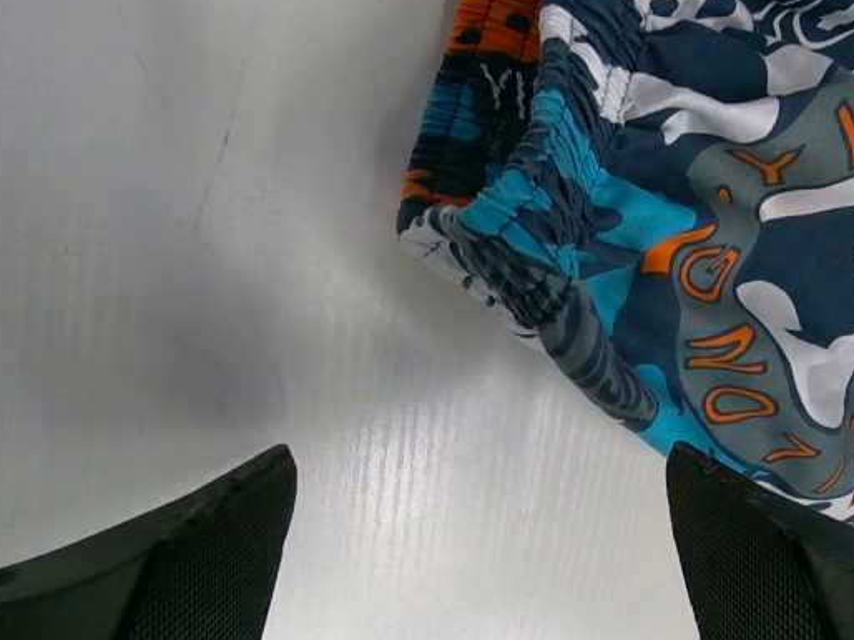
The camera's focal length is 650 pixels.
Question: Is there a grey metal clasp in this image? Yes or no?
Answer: no

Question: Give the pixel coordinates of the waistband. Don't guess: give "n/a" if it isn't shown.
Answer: (530, 226)

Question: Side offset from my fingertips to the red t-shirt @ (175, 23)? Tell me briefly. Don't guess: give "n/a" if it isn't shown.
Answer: n/a

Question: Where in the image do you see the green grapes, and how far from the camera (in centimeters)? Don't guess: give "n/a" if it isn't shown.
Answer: n/a

